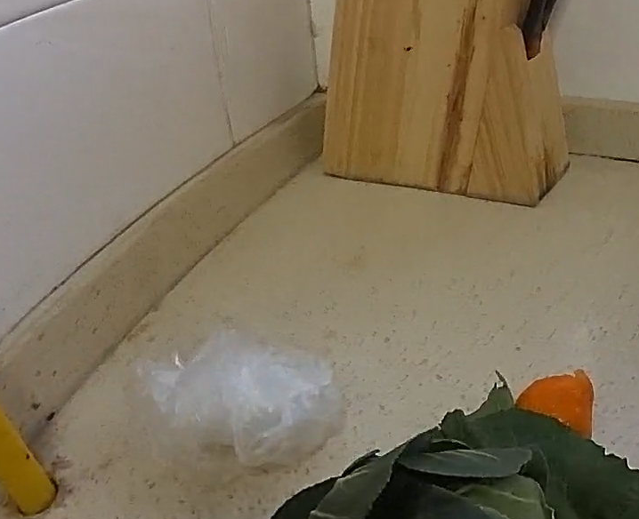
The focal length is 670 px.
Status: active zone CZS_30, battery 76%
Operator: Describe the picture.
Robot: A speckled beige counter corner holds a wooden knife block, crumpled clear plastic, dark green leaves, a small orange item and part of a yellow object.
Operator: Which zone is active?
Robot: Zone CZS_30
Operator: how far away is the wooden knife block at <442, 34> from the camera in this shot
Robot: Approx. 37.2cm
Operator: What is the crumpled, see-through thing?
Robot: It looks like a crumpled clear plastic bag or wrap.
Operator: Quick one: depth of the surface at <246, 265>?
Robot: Approx. 38.0cm
Operator: Report the depth value at the surface at <587, 449>.
Robot: Approx. 20.1cm
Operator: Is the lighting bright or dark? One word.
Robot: Bright
